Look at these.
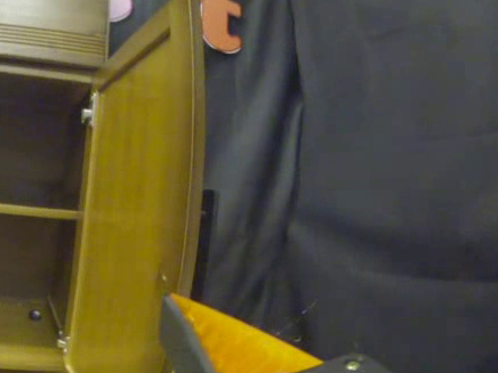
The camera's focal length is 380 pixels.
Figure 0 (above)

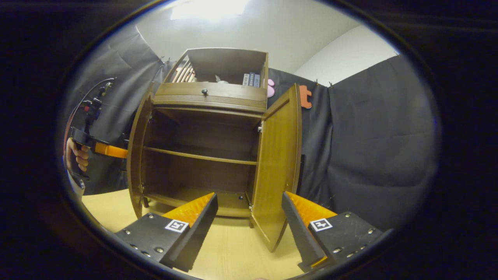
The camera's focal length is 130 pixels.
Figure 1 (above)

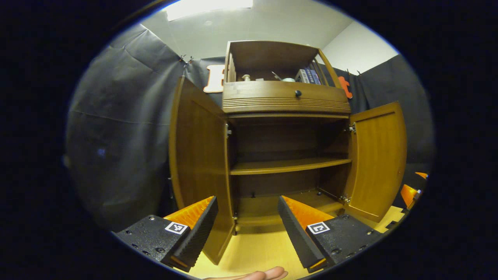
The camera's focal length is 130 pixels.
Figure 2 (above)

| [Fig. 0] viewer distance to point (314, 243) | 43.2 in |
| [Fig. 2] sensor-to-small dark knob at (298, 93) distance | 16.4 in |
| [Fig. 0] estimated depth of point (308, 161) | 46.0 in |
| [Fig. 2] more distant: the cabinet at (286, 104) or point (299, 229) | The cabinet at (286, 104) |
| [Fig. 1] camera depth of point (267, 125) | 18.6 in |
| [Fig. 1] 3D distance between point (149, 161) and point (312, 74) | 93.3 in |
